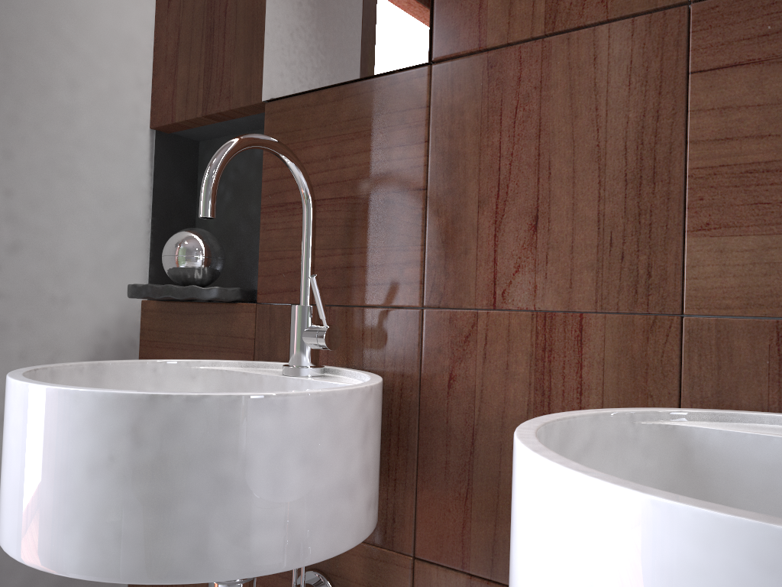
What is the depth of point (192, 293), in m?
1.15
